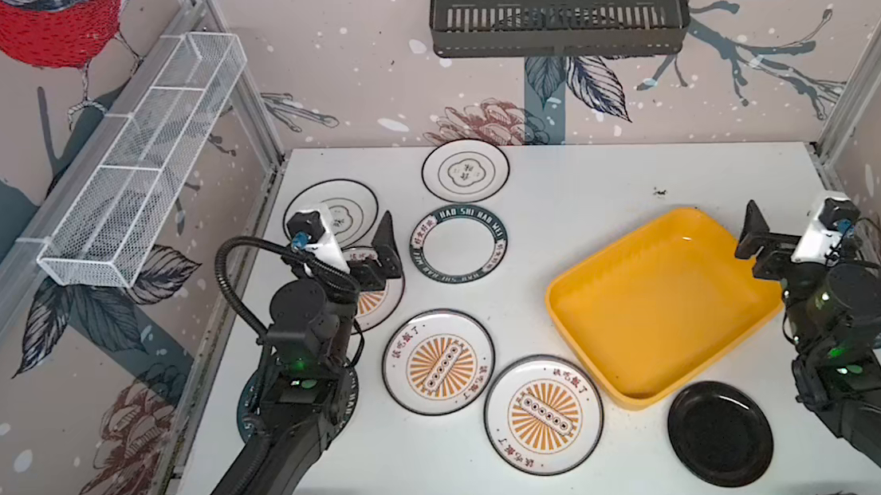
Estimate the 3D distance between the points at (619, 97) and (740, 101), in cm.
24.9
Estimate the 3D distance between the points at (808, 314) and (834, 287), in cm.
5.4
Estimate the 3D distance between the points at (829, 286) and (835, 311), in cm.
2.6
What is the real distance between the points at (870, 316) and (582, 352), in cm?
40.2
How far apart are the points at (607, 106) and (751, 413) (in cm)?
63.5
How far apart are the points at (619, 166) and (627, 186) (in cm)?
5.7
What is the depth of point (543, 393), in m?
0.892
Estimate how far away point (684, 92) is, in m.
1.174
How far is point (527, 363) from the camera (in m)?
0.908
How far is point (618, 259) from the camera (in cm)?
100.9
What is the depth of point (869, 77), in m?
1.103
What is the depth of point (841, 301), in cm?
59.0
